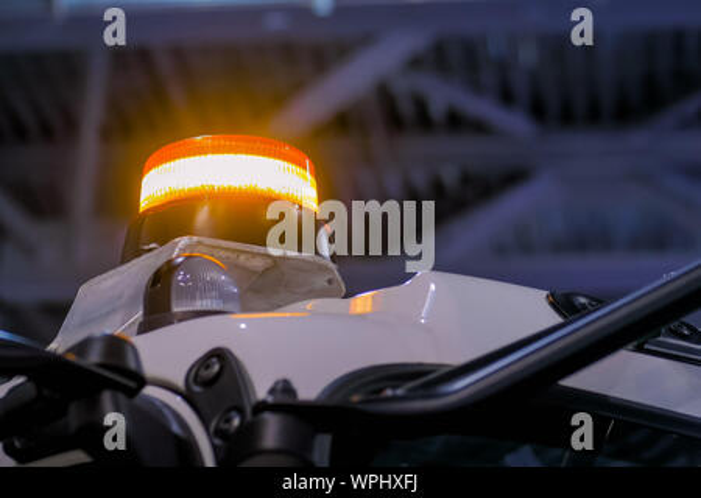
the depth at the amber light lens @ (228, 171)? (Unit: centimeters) About 108 centimeters from the camera.
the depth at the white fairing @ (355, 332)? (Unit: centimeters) About 88 centimeters from the camera.
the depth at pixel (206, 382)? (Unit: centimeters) About 85 centimeters from the camera.
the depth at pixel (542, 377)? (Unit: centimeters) About 77 centimeters from the camera.
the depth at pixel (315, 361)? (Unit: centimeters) About 85 centimeters from the camera.
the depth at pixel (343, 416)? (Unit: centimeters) About 77 centimeters from the camera.
